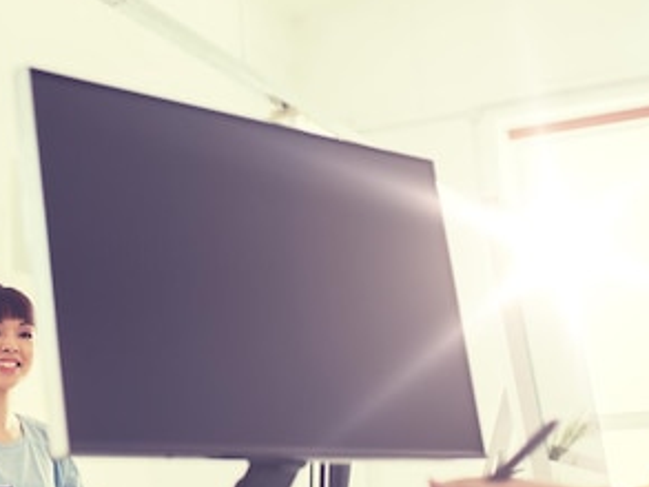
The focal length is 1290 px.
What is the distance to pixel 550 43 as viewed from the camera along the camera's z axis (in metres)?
6.42

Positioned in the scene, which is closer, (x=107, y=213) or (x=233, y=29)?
(x=107, y=213)

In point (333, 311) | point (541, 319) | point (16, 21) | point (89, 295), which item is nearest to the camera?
point (89, 295)

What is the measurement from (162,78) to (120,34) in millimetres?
321

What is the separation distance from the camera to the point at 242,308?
55.8 inches

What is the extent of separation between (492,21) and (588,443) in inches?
170

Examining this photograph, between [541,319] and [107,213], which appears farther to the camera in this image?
[541,319]

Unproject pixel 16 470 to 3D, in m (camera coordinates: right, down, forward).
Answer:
(-0.81, 0.60, 3.40)

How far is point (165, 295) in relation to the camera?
134cm

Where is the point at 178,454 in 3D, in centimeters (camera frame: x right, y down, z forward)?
(-14, 21, 128)

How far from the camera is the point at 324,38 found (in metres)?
7.04

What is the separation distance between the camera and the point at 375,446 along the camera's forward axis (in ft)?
5.00

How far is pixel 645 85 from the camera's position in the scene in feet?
20.3

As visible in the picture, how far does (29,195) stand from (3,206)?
3.36 metres

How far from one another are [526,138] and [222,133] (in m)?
5.24

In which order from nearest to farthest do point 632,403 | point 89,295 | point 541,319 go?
point 89,295
point 541,319
point 632,403

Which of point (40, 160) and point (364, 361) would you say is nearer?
point (40, 160)

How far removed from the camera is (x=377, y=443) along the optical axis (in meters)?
1.53

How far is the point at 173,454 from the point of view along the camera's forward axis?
1.28 meters

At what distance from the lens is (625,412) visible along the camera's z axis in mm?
6226

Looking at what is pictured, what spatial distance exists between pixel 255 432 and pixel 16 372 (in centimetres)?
224

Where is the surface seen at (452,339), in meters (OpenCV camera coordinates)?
(0.17, 0.12, 1.71)

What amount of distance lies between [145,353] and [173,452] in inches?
4.0
